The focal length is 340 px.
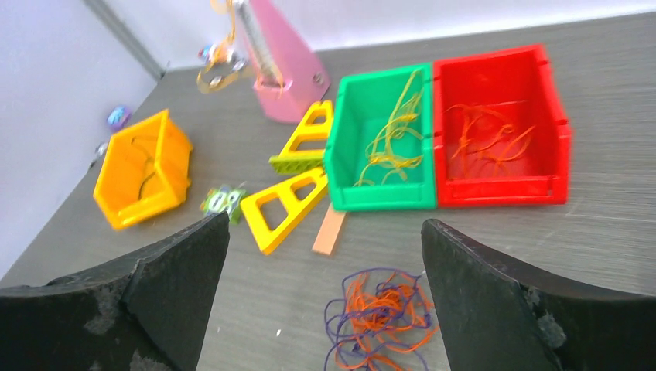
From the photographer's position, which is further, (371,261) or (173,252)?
(371,261)

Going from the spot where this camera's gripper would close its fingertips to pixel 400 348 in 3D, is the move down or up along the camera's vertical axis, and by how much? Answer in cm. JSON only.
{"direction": "down", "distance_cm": 13.9}

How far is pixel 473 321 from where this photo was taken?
0.318 feet

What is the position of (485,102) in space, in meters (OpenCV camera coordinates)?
(0.201, -0.109, 0.430)

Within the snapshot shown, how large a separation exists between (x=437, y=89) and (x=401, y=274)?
214 mm

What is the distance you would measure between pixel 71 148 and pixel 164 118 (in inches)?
13.70

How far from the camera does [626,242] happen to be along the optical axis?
0.304 metres

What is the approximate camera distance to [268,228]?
17.53 inches

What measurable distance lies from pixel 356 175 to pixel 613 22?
41.2cm

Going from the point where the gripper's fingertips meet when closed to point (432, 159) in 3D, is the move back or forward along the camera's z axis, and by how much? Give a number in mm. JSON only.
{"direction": "forward", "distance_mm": 197}

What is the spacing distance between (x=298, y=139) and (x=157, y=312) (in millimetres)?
447

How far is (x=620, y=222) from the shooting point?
315mm

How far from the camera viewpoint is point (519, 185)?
0.327m

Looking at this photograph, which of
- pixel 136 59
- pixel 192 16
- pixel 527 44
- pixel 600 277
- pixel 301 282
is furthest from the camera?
pixel 136 59

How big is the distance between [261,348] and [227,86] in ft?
1.787

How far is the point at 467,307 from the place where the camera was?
10.1cm

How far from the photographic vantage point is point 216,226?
13.8 cm

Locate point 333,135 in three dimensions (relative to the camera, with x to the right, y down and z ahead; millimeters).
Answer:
(4, -61, 403)

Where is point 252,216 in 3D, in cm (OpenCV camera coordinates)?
(-10.6, 4.0, 45.8)

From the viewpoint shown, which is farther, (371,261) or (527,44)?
(527,44)

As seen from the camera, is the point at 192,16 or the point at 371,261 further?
the point at 192,16

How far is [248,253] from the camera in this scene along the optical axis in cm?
44.4

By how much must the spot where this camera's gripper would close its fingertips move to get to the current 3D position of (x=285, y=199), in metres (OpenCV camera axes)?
(-0.057, 0.000, 0.305)

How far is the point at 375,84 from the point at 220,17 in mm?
450

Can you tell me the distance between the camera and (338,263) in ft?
1.282

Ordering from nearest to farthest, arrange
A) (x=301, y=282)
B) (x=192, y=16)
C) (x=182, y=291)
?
(x=182, y=291)
(x=301, y=282)
(x=192, y=16)

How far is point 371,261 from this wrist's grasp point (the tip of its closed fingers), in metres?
0.244
